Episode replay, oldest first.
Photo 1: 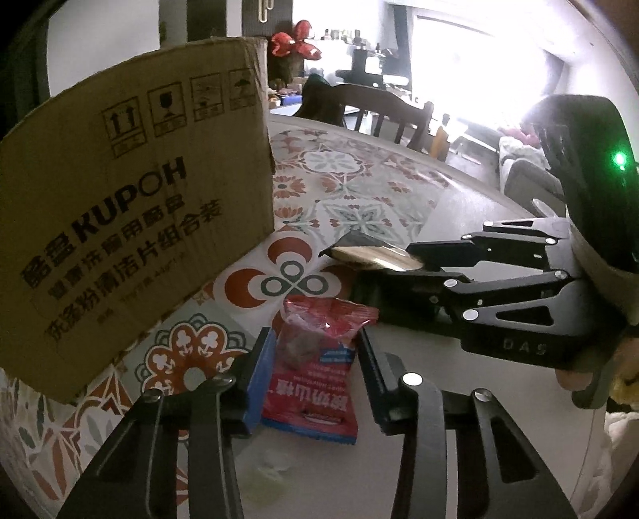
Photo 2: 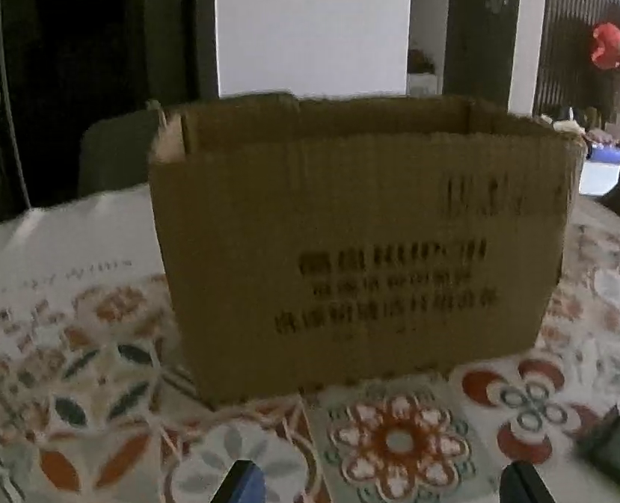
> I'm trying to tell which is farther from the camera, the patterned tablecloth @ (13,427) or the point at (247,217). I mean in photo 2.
patterned tablecloth @ (13,427)
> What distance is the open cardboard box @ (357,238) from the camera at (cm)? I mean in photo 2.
22.4
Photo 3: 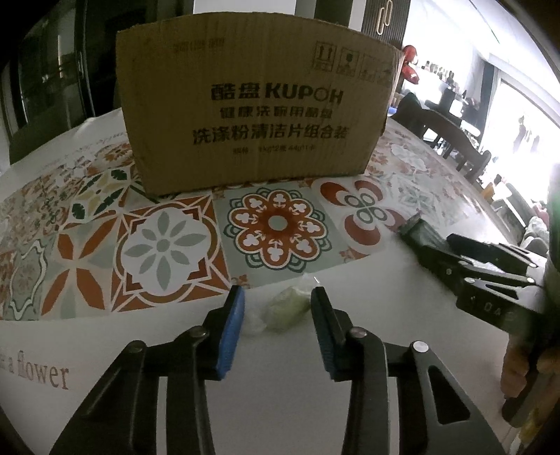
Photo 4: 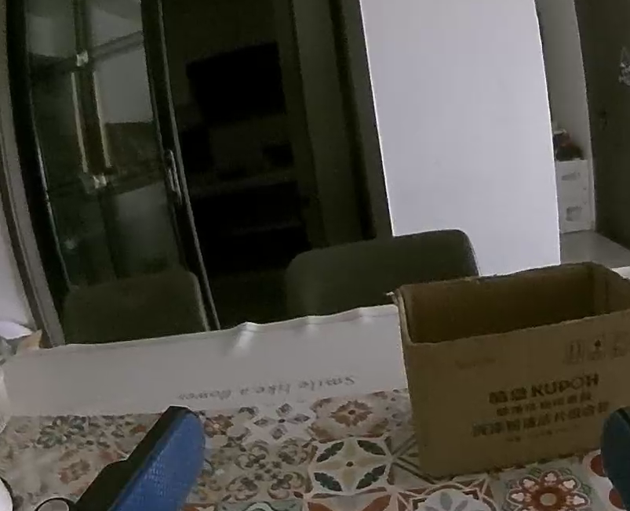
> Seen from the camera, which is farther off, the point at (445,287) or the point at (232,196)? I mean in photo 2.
point at (445,287)
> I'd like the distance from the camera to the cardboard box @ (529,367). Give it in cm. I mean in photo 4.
36.4
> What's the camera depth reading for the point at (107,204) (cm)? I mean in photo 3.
16.4
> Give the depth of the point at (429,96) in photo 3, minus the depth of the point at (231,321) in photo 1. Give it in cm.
195.1
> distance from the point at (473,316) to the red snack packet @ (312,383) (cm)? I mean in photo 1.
7.5
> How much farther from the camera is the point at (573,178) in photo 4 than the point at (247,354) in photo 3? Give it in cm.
321.6
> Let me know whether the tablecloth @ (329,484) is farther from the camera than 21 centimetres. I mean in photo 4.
yes
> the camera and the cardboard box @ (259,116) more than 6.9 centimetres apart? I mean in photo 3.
yes
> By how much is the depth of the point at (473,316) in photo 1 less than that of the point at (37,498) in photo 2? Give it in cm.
12.0
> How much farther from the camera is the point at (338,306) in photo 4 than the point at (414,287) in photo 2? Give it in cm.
66.1
